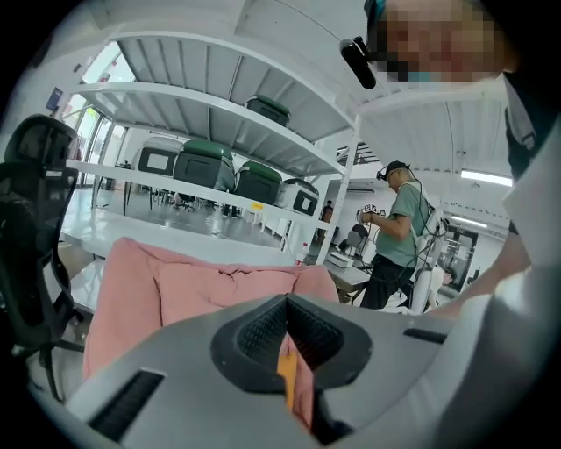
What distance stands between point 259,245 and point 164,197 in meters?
4.128

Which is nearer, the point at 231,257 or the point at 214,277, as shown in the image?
the point at 214,277

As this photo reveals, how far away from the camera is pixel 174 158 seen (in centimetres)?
59.2

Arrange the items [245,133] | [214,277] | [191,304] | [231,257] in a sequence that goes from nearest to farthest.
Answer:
[191,304]
[214,277]
[245,133]
[231,257]

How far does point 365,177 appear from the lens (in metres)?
3.078

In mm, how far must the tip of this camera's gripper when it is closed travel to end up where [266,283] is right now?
275

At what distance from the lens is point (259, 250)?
1.230 metres

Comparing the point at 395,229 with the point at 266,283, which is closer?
the point at 266,283

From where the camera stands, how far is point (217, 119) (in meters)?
0.597

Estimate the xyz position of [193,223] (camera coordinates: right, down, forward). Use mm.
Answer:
(-1996, -84, 2623)

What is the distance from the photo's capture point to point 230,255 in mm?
919

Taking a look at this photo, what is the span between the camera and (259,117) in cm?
53.0

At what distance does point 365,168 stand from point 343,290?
343.0 centimetres

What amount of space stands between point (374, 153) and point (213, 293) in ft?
9.376

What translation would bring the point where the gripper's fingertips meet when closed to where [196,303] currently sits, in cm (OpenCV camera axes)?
(-20.2, 12.0, 13.3)

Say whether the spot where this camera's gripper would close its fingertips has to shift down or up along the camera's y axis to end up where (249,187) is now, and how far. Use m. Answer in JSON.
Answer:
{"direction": "up", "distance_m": 0.289}

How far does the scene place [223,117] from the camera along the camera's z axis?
572 millimetres

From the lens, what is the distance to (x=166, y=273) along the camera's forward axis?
236mm

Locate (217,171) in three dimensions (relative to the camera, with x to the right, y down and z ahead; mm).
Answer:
(-329, -281, 602)

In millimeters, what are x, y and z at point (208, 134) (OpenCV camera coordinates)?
(-549, -680, 781)

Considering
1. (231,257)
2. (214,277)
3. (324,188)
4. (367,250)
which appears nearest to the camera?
(214,277)

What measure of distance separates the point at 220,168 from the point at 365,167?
149.12 inches

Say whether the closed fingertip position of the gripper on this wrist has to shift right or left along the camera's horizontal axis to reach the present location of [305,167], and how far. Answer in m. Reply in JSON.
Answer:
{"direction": "right", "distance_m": 0.181}

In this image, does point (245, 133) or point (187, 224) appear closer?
point (245, 133)

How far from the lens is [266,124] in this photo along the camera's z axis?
55.5 centimetres

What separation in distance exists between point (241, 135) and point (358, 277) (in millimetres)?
1473

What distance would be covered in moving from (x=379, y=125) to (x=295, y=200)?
2156 mm
